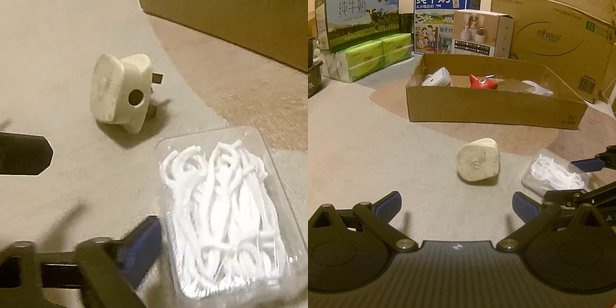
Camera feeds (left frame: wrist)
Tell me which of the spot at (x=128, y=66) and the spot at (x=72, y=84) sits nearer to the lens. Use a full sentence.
Weighing the spot at (x=128, y=66) against the spot at (x=72, y=84) for camera distance, the nearer is the spot at (x=128, y=66).
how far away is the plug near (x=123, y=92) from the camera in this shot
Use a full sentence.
The plug near (x=123, y=92) is at a depth of 20.0 centimetres.
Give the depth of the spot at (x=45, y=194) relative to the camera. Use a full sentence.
The camera depth at the spot at (x=45, y=194) is 21.2 centimetres.
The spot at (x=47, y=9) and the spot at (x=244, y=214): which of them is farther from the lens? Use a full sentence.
Comparing how far the spot at (x=47, y=9) and the spot at (x=244, y=214) are from the camera, the farther is the spot at (x=47, y=9).
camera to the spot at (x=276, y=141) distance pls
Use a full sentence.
From the viewpoint of this photo, the spot at (x=276, y=141) is 20.2 centimetres away.
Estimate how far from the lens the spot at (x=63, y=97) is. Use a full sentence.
The spot at (x=63, y=97) is at a depth of 26.7 centimetres.
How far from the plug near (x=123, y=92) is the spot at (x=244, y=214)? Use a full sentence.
Going straight from the spot at (x=244, y=214) to the plug near (x=123, y=92) covers 9.6 centimetres.
